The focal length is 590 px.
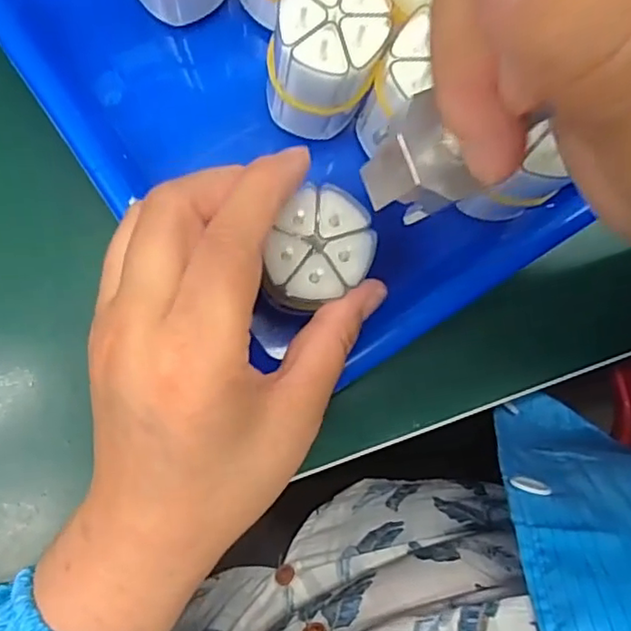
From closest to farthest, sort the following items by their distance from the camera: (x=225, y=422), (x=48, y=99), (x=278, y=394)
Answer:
(x=225, y=422) < (x=278, y=394) < (x=48, y=99)

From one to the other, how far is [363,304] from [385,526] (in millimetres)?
193

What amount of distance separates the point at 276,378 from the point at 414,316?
0.076 metres

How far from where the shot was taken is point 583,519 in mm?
289

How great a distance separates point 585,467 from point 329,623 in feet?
0.555

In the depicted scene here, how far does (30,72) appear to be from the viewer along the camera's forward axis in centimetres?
23.6

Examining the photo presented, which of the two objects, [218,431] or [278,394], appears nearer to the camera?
[218,431]

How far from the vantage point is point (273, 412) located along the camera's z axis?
0.612ft

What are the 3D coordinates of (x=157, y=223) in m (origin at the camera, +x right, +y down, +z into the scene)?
(-0.050, -0.027, 0.181)

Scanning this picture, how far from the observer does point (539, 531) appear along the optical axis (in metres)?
0.279

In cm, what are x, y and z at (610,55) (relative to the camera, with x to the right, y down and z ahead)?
(4.0, -3.5, 9.4)

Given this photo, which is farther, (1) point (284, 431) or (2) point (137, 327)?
(1) point (284, 431)

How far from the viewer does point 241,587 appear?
339mm

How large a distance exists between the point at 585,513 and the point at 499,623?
0.291ft

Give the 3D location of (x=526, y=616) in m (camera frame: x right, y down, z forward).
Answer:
(0.079, 0.117, 0.229)

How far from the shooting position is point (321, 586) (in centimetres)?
32.2

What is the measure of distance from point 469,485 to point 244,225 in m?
0.290

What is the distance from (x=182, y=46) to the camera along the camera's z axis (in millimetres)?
283

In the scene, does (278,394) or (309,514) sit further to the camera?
(309,514)

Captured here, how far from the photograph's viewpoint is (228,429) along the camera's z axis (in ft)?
0.561

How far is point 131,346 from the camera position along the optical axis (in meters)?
0.168

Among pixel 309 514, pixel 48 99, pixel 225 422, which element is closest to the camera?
pixel 225 422

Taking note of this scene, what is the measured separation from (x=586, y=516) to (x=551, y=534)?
2.5cm
